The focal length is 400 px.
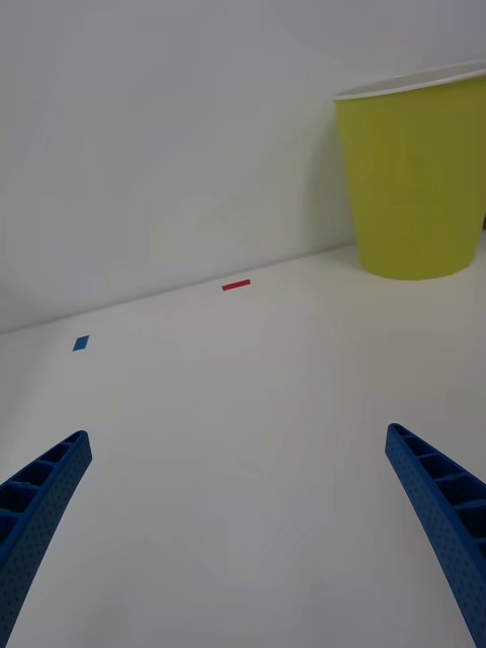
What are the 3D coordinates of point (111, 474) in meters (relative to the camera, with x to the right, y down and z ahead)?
(-0.116, 0.133, 0.355)

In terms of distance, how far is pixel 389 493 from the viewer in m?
0.28

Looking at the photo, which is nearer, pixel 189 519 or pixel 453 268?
pixel 189 519

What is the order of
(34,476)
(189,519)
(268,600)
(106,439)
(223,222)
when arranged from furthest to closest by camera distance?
(223,222)
(106,439)
(189,519)
(268,600)
(34,476)

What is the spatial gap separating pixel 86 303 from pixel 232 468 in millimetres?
453

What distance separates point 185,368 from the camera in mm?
478

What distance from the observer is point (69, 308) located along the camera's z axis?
2.204 ft

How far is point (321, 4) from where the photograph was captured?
49.6 cm

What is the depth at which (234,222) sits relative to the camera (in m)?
0.62

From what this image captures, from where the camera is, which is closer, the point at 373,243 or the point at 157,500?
the point at 157,500

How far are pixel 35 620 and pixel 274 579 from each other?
15.6 cm

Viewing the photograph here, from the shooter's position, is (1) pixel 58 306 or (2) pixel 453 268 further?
(1) pixel 58 306

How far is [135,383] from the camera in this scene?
0.47 metres

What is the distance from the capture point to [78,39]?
48.2 centimetres

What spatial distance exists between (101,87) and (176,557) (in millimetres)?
543

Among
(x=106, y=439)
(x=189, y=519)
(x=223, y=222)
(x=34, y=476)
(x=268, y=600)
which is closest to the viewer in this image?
(x=34, y=476)

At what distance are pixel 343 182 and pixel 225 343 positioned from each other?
322 mm

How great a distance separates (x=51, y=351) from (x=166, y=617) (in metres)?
0.45

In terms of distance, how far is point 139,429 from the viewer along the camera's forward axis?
0.40m

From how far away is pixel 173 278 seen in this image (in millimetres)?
666

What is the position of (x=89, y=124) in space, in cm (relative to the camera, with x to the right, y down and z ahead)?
(-20.4, -27.1, 53.0)

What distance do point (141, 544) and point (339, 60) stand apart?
0.60 meters

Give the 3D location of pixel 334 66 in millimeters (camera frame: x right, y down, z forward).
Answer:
(126, -350, 531)
